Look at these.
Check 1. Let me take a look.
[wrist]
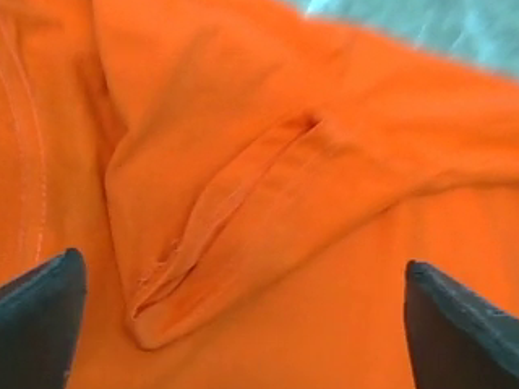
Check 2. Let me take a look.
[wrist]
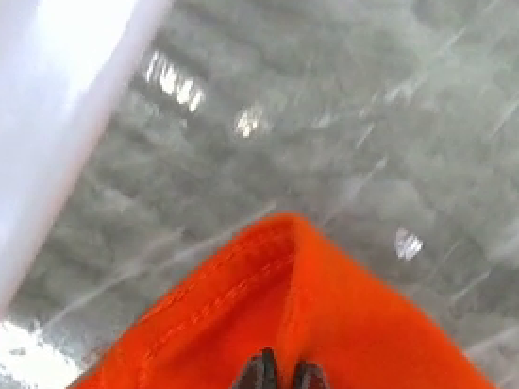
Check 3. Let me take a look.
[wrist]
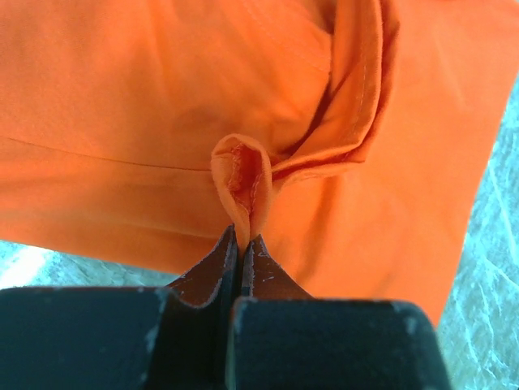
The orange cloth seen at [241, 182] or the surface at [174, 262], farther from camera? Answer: the surface at [174, 262]
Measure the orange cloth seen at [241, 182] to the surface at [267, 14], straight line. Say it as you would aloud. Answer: nine centimetres
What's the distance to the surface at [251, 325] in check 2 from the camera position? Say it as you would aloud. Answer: seventeen centimetres
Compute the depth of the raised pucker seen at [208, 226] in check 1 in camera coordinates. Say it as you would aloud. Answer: twenty-nine centimetres
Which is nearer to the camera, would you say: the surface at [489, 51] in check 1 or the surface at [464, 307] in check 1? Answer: the surface at [464, 307] in check 1
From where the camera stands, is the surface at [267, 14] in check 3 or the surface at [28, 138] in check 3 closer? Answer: the surface at [28, 138] in check 3
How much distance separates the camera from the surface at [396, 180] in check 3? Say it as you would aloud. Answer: twenty centimetres
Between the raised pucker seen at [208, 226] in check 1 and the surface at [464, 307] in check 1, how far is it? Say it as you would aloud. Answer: nineteen centimetres
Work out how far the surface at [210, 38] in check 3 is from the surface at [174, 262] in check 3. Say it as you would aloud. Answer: eleven centimetres
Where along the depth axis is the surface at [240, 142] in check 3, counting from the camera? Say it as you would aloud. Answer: thirteen centimetres
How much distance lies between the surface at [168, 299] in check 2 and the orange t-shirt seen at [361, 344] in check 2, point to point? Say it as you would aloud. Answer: five centimetres
